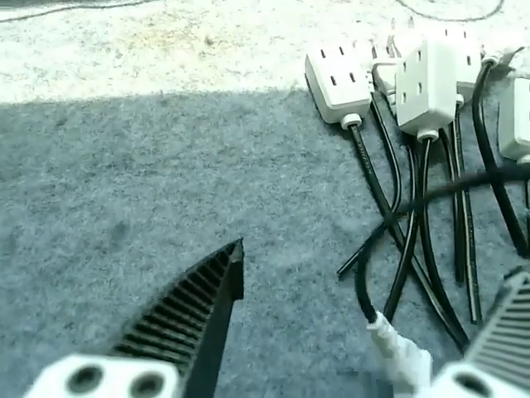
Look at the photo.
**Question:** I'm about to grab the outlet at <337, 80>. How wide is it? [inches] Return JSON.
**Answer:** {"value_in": 1.3}

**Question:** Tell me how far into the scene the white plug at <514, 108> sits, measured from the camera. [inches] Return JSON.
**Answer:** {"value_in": 8.5}

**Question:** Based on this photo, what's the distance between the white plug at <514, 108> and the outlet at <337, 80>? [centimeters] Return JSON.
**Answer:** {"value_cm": 10.2}

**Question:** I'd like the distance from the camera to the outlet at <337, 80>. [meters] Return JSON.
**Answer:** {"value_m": 0.222}

